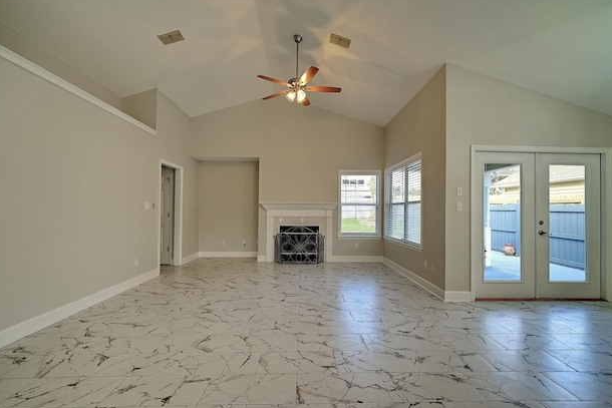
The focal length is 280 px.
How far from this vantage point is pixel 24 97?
2.60 meters

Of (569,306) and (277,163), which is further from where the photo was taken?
(277,163)

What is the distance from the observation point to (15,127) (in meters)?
2.53

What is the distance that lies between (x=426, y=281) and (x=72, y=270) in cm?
456

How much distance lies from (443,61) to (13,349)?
5.36 metres

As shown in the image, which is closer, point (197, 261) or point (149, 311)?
point (149, 311)

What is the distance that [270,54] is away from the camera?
4688mm

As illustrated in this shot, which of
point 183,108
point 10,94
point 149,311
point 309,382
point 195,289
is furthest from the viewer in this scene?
point 183,108

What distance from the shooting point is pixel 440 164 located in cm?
374

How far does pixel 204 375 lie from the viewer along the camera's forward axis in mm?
1984

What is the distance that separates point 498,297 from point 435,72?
125 inches

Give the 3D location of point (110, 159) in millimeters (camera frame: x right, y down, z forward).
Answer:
(-2633, -597, 3780)

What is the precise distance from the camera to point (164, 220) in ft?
19.2

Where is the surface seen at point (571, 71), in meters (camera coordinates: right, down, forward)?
(3.07, -1.53, 3.12)

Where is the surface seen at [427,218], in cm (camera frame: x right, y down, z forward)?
(185, 21, 416)

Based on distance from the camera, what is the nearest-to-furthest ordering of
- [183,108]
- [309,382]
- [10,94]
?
[309,382] → [10,94] → [183,108]

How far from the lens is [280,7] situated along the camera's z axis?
3456mm

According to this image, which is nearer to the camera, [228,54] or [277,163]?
[228,54]

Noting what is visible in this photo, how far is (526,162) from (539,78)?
3.44 feet

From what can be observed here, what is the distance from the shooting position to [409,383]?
188 cm

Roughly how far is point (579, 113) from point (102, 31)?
6.19 meters

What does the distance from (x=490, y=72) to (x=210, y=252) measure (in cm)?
650

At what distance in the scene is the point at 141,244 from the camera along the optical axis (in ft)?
15.0
